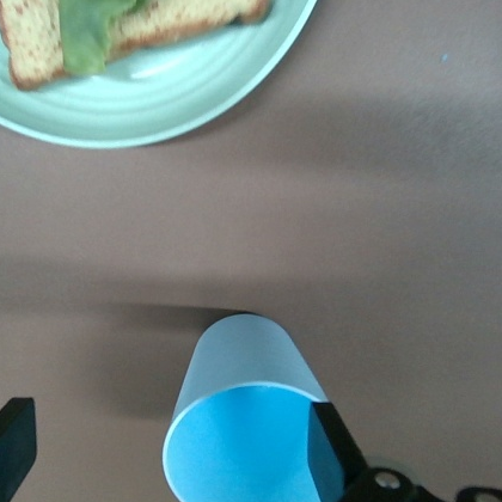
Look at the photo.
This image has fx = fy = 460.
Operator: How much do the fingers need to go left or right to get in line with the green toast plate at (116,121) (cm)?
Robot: left 3.0 centimeters
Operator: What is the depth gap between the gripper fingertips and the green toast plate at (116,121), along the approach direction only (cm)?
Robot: about 6.1 centimeters
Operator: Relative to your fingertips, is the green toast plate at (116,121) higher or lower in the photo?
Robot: higher
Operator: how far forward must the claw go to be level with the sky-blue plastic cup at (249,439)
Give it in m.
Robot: about 0.080 meters
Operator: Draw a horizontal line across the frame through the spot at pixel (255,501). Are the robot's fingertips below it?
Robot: no
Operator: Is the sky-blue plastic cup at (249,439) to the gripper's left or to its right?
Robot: right
